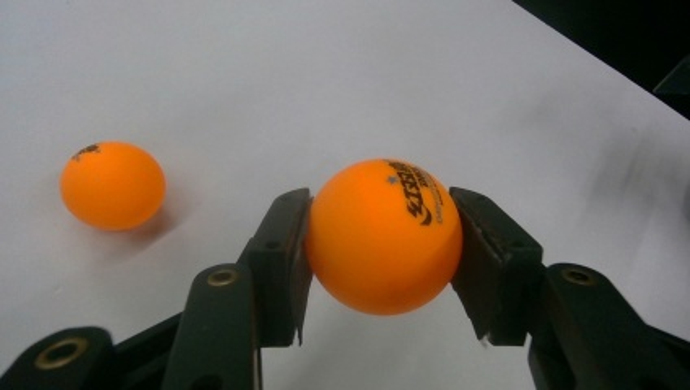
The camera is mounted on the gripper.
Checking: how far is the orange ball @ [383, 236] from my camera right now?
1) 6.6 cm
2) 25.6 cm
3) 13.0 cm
1
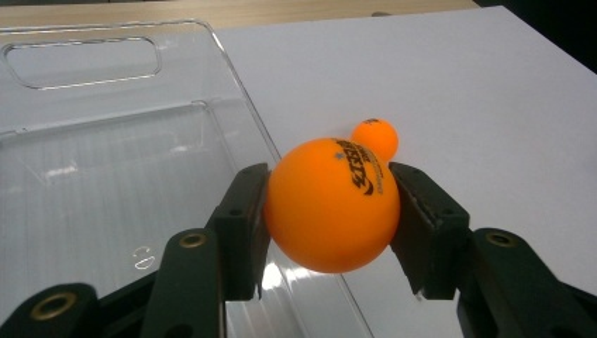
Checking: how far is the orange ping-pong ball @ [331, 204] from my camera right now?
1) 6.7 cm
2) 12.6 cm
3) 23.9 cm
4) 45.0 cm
1
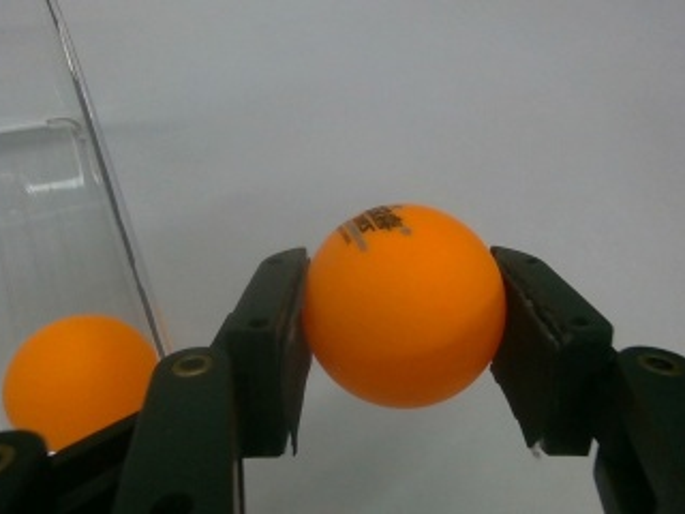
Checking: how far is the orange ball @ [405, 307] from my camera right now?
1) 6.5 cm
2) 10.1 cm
1
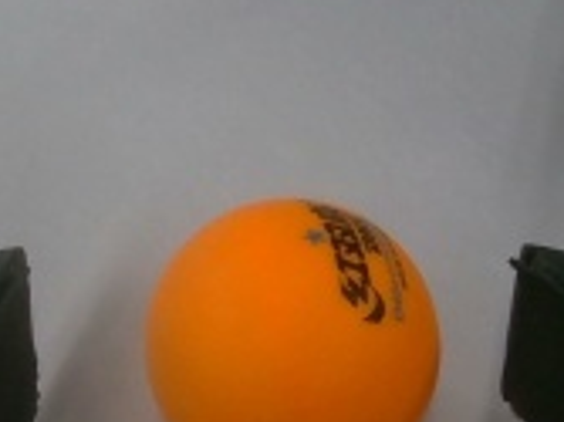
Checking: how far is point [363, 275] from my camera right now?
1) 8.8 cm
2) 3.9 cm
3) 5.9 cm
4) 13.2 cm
1
